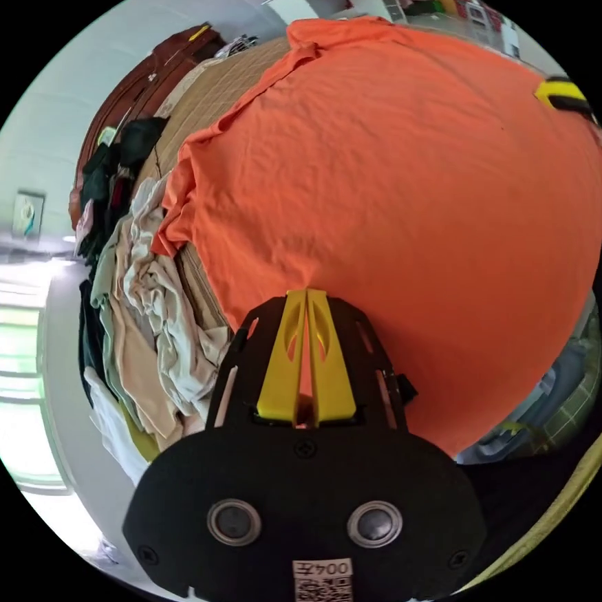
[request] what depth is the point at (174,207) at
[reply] around 351mm
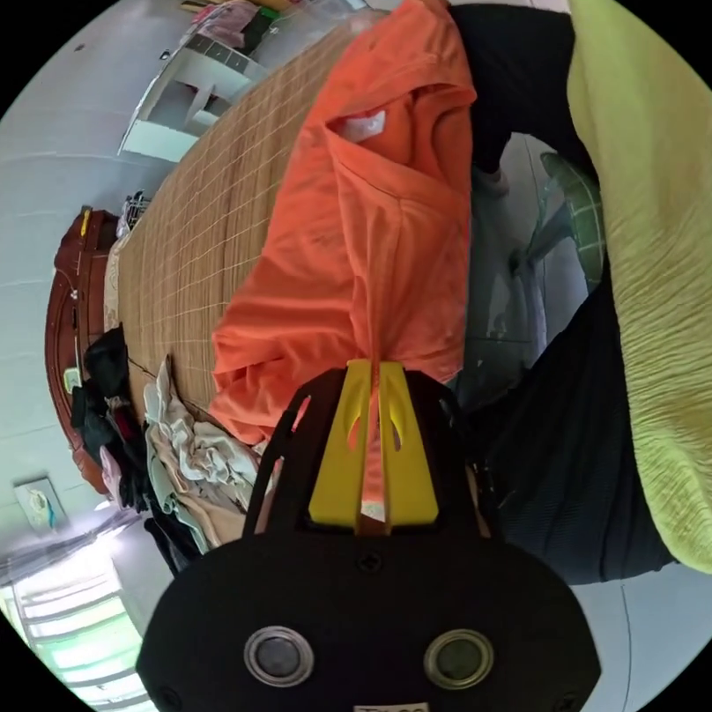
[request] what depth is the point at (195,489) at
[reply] around 616mm
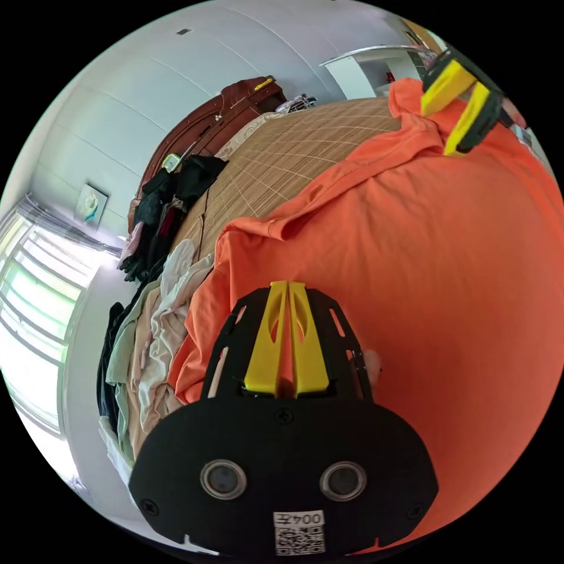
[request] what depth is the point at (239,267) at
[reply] around 257mm
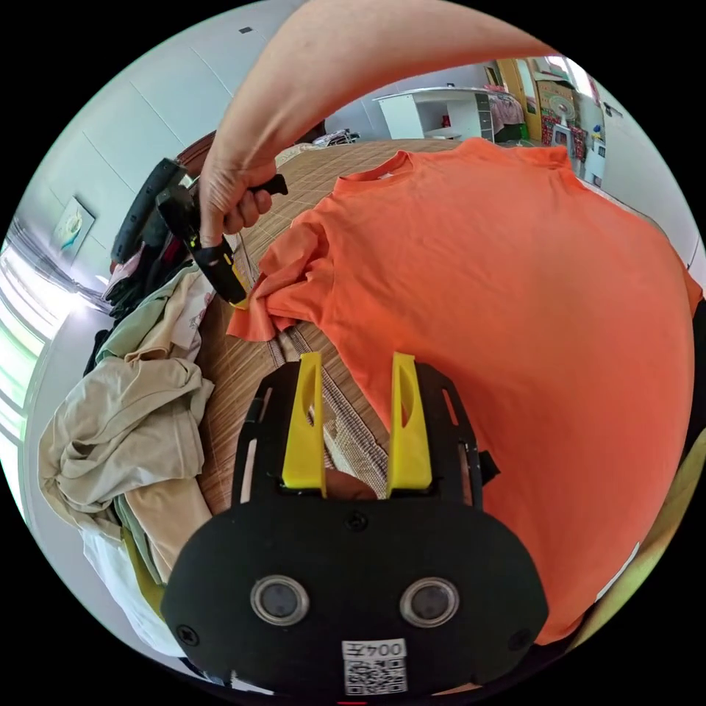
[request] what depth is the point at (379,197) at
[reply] around 412mm
